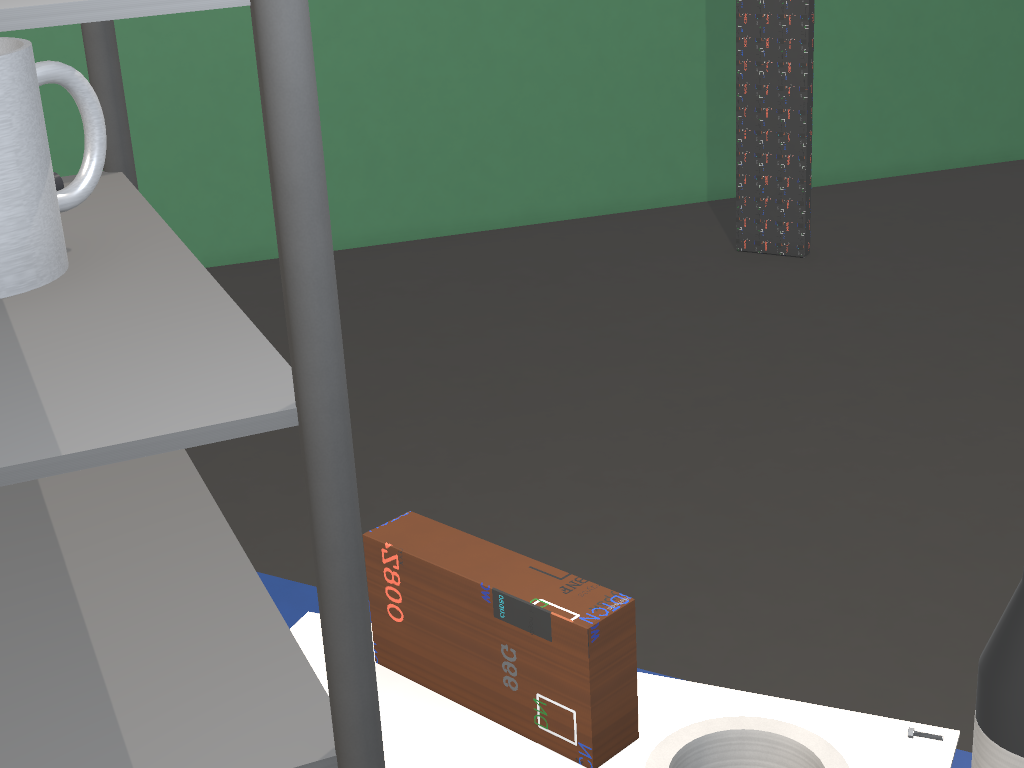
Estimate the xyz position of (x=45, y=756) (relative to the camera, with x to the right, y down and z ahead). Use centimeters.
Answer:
(-17.4, 13.9, 57.0)

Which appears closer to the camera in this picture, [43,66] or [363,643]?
[363,643]

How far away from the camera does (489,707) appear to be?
0.827 m

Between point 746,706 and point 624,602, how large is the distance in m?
0.112

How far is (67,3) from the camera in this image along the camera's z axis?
0.441 m

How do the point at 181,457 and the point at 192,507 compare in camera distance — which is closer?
the point at 192,507

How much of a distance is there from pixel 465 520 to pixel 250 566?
5.951 ft

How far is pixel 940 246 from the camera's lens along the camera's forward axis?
378.0 centimetres

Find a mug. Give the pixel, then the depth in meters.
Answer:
[31,169], 0.644 meters

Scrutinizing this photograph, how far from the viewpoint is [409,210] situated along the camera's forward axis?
406.0 cm

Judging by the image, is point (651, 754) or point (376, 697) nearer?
point (376, 697)

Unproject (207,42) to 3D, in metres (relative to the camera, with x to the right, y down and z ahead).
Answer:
(-0.752, -0.843, 3.765)

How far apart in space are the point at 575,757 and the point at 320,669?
6.99 inches

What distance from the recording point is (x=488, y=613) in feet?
2.631

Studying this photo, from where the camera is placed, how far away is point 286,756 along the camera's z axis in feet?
1.844

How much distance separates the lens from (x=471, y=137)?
404.0 cm

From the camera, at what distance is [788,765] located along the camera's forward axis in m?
0.766

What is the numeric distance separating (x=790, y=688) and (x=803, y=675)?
0.121 ft
